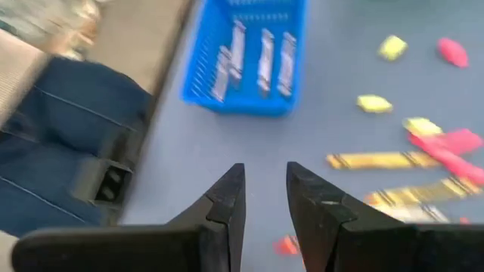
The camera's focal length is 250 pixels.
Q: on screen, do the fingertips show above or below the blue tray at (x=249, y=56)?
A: The fingertips appear below the blue tray at (x=249, y=56) in the picture.
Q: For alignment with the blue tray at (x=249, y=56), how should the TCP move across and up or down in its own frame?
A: Go 0.1 inches left and 1.6 inches up.
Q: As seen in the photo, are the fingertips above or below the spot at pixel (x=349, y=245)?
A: The fingertips appear above the spot at pixel (x=349, y=245) in the photo.
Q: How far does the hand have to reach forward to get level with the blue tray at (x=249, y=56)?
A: I'd say 8.9 inches.
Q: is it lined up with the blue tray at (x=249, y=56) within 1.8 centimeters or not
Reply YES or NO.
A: NO
